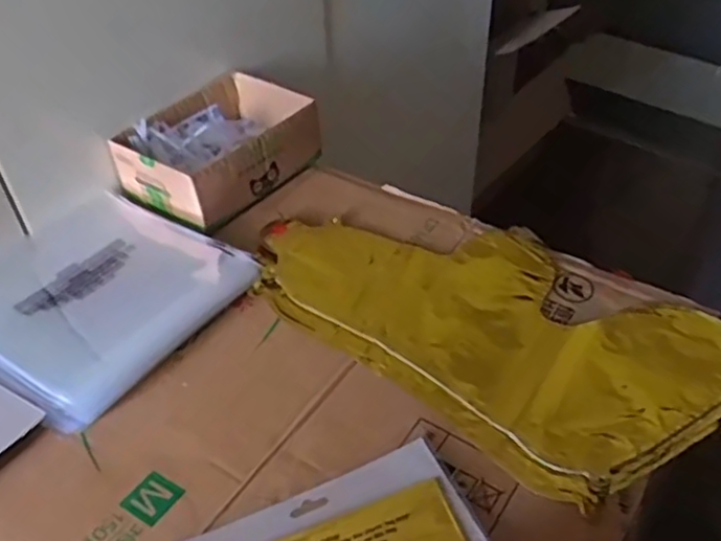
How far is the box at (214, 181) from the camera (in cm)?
74.9
